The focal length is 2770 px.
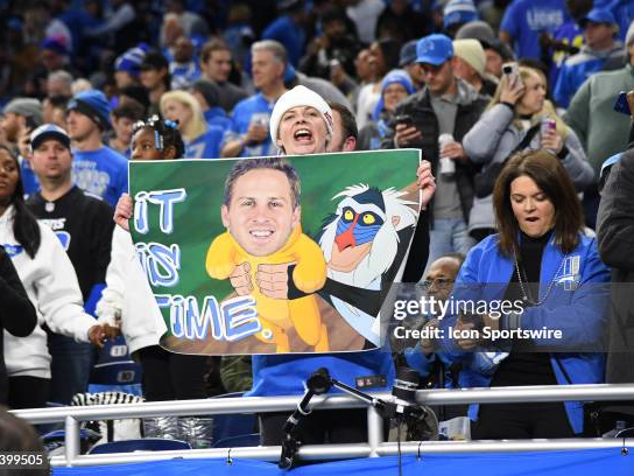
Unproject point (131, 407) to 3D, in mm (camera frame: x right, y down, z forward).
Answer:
(-680, 620, 10133)

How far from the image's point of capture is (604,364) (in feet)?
36.0

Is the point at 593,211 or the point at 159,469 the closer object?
the point at 159,469

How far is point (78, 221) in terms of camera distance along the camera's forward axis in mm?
16248

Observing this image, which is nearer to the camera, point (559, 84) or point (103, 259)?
point (103, 259)

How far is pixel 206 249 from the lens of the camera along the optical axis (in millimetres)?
10745

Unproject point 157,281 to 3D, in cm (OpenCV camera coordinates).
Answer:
(-62, 17, 1083)

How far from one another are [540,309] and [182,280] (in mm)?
1592

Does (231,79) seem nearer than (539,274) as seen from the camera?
No

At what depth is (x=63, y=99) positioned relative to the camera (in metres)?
23.7

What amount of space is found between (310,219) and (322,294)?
0.97ft

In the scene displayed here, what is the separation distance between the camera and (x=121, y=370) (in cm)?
1538

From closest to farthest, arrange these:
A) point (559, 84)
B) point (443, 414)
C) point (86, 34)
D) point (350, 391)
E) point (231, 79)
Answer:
1. point (350, 391)
2. point (443, 414)
3. point (559, 84)
4. point (231, 79)
5. point (86, 34)

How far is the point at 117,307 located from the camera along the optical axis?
14083mm

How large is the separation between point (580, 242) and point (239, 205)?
1503 millimetres

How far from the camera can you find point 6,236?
14.4 meters

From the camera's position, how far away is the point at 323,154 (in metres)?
10.4

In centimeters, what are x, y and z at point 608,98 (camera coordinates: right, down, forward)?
(188, -90, 1786)

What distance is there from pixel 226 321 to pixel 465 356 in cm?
109

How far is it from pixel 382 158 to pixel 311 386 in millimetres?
1206

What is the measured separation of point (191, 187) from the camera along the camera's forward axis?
35.4 feet

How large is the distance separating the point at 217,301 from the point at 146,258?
1.34ft

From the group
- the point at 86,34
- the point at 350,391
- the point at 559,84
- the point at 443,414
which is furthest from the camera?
the point at 86,34
